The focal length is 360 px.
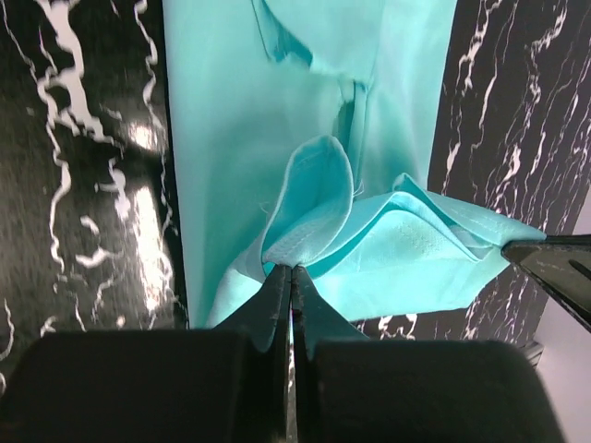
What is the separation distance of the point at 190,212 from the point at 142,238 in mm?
33

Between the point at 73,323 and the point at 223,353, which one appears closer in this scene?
the point at 223,353

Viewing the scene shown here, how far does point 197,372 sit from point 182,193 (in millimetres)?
198

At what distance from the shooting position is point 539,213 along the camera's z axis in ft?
1.670

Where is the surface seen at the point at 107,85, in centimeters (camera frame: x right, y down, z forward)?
(-9.7, -7.1, 18.2)

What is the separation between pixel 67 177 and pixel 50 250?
42 mm

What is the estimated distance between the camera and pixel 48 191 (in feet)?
0.604

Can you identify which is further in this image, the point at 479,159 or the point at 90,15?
the point at 479,159

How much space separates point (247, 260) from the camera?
0.531ft

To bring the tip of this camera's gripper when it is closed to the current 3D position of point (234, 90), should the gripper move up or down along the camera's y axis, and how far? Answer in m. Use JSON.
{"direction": "up", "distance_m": 0.097}

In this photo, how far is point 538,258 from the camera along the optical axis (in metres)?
0.223

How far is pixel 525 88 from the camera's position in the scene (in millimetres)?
385

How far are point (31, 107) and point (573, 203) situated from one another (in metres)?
0.688

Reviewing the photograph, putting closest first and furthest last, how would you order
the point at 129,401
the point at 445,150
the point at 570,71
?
1. the point at 129,401
2. the point at 445,150
3. the point at 570,71

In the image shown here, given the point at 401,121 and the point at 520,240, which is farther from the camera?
the point at 401,121

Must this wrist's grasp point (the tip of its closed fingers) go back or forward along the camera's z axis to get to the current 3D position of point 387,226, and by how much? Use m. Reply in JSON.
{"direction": "forward", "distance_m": 0.066}

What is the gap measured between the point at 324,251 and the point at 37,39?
0.162 m

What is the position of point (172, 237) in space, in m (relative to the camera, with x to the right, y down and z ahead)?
(-0.079, 0.008, 0.229)

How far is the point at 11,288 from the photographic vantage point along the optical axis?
0.190m

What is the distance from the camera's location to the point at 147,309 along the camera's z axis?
23.6 centimetres

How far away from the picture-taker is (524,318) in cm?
62.1

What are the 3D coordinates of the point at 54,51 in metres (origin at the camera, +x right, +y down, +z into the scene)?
(-0.114, -0.081, 0.167)

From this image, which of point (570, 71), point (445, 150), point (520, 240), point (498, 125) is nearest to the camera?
point (520, 240)

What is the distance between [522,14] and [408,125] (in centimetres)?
18.1

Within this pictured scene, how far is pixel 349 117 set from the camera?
0.252 meters

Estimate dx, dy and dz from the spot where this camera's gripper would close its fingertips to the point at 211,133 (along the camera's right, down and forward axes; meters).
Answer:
(-0.047, -0.073, 0.060)

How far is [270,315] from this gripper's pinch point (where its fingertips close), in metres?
0.061
